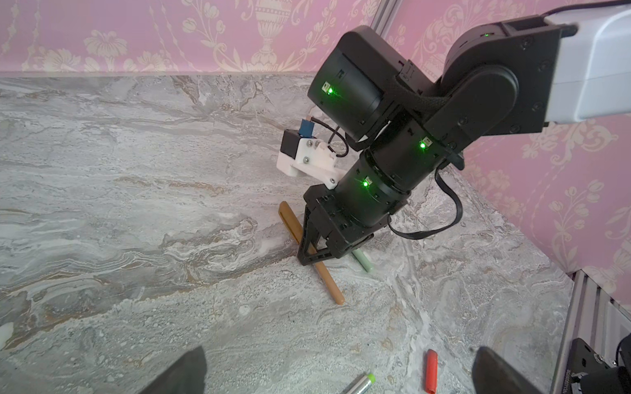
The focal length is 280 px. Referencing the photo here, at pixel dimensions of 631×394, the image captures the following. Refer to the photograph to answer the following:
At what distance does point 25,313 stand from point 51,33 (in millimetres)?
358

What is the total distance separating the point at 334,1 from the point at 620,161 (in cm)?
65.2

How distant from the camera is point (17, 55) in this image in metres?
0.402

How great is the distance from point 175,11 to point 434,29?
1.814 feet

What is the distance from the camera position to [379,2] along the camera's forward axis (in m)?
0.705

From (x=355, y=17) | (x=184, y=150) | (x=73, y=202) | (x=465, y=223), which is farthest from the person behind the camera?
(x=355, y=17)

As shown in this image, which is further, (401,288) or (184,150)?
(184,150)

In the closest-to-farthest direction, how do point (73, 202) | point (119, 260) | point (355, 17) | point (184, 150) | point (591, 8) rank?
point (591, 8) < point (119, 260) < point (73, 202) < point (184, 150) < point (355, 17)

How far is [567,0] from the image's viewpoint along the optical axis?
47.6cm

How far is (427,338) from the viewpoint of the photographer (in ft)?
1.089

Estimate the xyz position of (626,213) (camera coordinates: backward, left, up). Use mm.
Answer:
(-481, -602, -30)

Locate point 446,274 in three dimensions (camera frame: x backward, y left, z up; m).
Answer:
(-0.414, -0.206, -0.114)

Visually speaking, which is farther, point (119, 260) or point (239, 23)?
point (239, 23)

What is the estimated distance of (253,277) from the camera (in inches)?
12.37

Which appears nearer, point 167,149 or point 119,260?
point 119,260

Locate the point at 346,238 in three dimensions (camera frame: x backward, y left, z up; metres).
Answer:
(-0.255, -0.029, -0.036)

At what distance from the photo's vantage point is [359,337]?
307mm

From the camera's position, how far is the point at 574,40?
0.148m

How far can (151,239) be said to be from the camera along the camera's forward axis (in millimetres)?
307

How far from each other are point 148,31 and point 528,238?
33.49 inches

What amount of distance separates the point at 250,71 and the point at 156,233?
0.407 m

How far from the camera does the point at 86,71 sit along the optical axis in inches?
18.03

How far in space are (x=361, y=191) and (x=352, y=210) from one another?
0.022m
